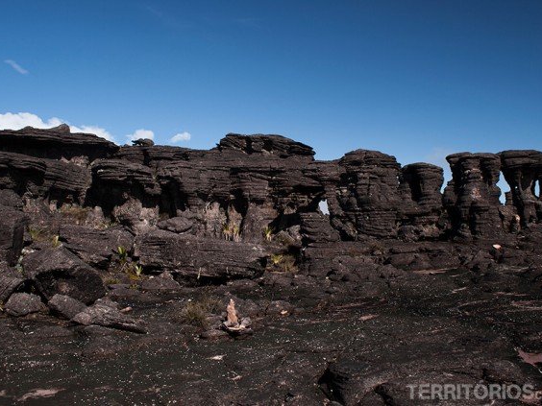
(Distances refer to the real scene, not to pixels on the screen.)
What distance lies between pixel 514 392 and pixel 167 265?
16.1 meters

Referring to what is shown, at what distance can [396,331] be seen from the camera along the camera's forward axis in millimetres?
11559

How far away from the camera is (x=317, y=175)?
29640mm

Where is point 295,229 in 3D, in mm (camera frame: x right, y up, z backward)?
(1833, -2004, -29822)

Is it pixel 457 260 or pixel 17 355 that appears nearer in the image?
pixel 17 355

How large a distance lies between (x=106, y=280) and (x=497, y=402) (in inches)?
640

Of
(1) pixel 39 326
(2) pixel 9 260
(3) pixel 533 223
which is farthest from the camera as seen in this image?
(3) pixel 533 223

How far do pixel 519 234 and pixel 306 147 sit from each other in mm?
19448

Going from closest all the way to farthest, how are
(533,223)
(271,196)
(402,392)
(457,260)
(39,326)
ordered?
1. (402,392)
2. (39,326)
3. (457,260)
4. (271,196)
5. (533,223)

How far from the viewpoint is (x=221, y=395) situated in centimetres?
807

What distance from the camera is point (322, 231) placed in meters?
26.7

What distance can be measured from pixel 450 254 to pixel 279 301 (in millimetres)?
14661

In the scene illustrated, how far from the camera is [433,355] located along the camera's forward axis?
9428 mm

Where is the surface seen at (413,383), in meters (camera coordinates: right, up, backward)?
(2.91, -3.68, -8.10)

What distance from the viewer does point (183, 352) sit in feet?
35.2

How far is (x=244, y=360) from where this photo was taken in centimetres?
993

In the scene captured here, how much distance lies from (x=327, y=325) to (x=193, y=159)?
65.0 feet

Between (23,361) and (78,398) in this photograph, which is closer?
(78,398)

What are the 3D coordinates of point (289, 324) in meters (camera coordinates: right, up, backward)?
(0.62, -4.04, -13.27)

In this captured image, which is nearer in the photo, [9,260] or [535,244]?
[9,260]

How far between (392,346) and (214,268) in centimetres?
1138

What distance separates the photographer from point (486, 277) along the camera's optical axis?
19.3 m

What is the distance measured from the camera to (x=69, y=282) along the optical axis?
1462 centimetres
